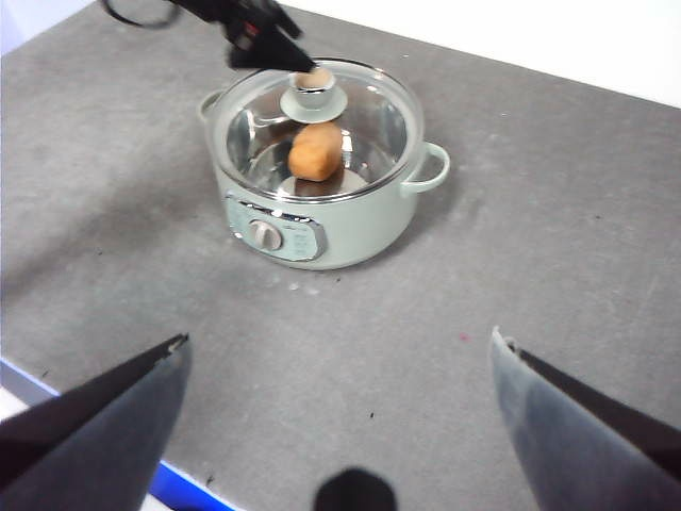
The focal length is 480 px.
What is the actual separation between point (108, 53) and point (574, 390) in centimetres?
95.7

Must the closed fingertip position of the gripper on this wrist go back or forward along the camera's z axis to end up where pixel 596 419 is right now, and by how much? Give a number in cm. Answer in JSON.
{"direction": "back", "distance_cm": 3.4}

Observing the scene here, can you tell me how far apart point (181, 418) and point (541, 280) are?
42.4cm

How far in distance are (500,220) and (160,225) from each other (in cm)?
44.0

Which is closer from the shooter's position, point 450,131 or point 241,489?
point 241,489

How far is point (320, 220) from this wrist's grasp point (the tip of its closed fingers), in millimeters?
371

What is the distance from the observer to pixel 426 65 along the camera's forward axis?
0.820 meters

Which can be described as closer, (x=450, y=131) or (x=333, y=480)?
(x=333, y=480)

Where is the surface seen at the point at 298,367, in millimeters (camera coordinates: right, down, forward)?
(-53, 120, 508)

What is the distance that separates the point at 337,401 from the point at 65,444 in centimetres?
42.6

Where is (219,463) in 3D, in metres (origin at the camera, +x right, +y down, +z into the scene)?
(-0.121, 0.197, 0.453)

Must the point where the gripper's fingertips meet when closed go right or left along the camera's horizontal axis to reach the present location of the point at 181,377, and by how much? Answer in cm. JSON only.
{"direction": "left", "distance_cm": 4.3}

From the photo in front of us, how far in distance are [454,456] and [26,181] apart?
0.655m

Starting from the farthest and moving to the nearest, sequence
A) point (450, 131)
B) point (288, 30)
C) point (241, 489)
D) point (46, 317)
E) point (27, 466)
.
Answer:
point (450, 131)
point (46, 317)
point (288, 30)
point (241, 489)
point (27, 466)

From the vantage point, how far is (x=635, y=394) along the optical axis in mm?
487

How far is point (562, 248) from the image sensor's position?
0.594 meters

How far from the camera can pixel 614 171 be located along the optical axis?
66.7 centimetres

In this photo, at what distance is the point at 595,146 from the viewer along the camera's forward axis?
0.698m

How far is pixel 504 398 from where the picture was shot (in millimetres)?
123

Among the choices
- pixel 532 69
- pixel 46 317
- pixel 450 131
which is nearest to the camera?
pixel 46 317

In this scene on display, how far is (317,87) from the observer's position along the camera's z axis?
0.499 meters

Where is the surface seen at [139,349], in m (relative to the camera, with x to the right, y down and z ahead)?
(-0.226, 0.103, 0.521)

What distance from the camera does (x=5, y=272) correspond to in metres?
0.580

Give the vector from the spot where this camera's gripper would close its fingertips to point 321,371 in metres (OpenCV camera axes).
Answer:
(-0.030, 0.094, 0.382)

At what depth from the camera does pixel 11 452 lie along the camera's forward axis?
6.9cm

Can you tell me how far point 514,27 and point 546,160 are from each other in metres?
0.255

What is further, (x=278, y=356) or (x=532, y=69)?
(x=532, y=69)
